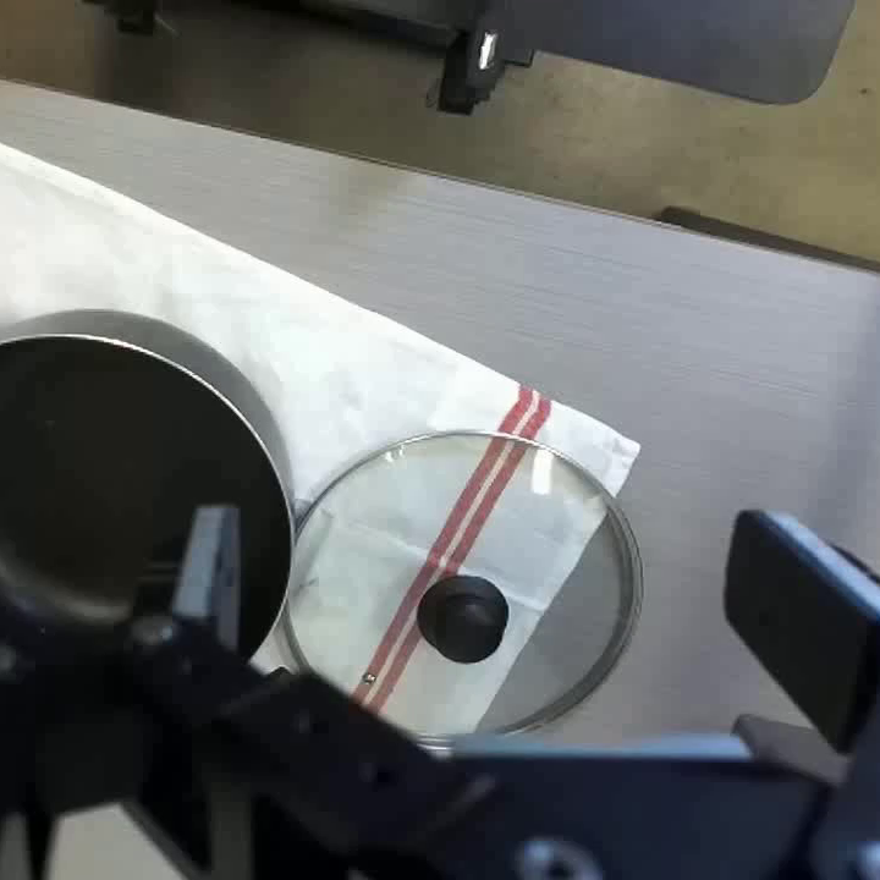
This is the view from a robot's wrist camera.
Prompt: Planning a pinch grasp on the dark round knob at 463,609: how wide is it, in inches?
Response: 2.3 inches

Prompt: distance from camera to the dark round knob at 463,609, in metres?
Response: 0.587 metres

